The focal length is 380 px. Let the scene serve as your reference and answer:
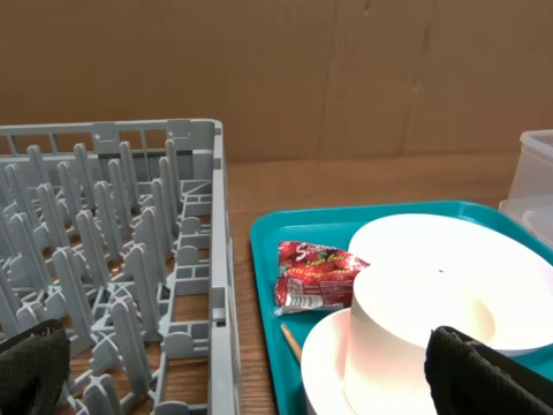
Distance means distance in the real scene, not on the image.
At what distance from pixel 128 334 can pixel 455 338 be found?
7.19 inches

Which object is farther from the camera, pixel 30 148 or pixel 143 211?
pixel 30 148

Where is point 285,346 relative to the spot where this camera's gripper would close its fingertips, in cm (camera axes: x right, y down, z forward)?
(1.4, 7.5, 20.0)

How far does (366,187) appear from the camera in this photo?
0.548 metres

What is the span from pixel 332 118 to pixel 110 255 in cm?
39.4

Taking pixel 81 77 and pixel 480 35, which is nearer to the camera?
pixel 81 77

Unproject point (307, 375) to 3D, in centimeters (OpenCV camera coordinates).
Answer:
(1.7, 9.4, 21.2)

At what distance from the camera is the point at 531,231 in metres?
0.446

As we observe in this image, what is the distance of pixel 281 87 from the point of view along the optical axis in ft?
1.847

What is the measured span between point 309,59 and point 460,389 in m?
0.529

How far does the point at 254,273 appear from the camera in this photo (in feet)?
1.226

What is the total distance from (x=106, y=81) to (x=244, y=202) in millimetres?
267

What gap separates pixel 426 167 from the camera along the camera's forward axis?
61.4 centimetres

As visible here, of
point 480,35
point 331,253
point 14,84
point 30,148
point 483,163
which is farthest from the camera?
point 483,163

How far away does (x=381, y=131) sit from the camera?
626 mm

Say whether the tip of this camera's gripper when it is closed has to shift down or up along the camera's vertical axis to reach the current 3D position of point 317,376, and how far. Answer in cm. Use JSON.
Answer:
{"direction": "down", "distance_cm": 6.7}

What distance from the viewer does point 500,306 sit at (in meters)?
0.339

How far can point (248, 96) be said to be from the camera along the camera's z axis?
562 millimetres

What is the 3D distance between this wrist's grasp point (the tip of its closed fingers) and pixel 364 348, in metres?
0.137

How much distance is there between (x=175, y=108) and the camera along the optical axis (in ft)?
1.823

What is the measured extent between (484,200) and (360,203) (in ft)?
0.564

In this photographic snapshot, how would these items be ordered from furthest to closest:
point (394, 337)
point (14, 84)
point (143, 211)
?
point (14, 84), point (143, 211), point (394, 337)

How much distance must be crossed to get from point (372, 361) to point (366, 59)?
47.2 cm

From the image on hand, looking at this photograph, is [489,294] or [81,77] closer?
[489,294]

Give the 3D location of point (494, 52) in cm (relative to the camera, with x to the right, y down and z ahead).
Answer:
(32.9, -23.5, 58.7)

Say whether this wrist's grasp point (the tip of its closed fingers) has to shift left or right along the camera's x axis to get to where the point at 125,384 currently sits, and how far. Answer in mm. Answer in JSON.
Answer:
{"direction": "left", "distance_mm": 102}

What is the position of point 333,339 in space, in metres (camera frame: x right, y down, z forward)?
(0.037, 0.088, 0.251)
